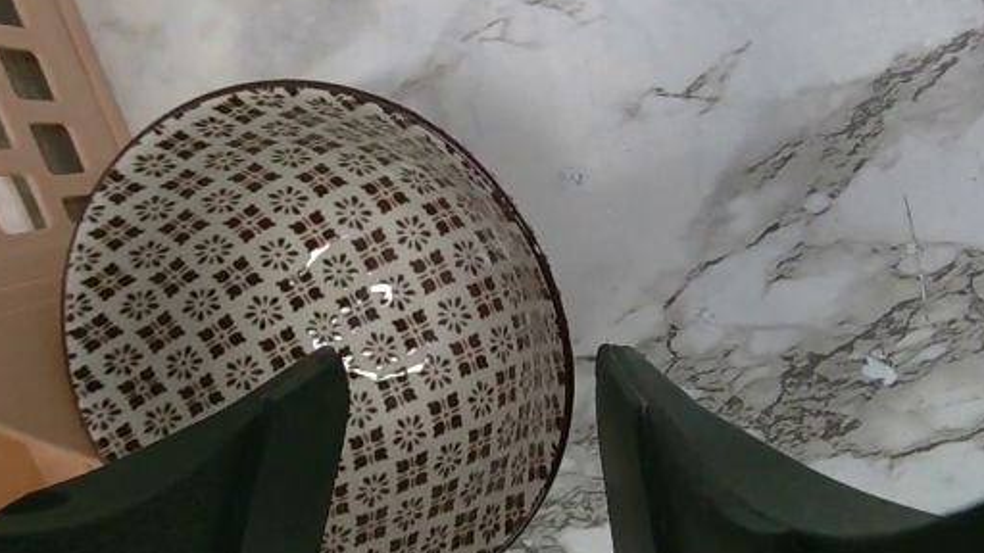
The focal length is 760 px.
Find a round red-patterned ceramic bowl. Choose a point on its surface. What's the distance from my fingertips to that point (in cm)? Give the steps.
Where the fingertips would meet: at (470, 363), depth ≈ 14.9 cm
Round red-patterned ceramic bowl: at (283, 219), depth ≈ 19.9 cm
Ahead = object depth - fingertip depth = 19.9 - 14.9 = 5.0 cm
Right of the fingertips ≈ -5.2 cm
Down from the fingertips ≈ -3.2 cm
Distance = √(ahead² + right² + down²) = √(5.0² + (-5.2)² + (-3.2)²) = 7.9 cm
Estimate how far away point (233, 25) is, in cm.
21.1
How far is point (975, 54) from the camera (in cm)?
17.7
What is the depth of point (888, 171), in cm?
18.5
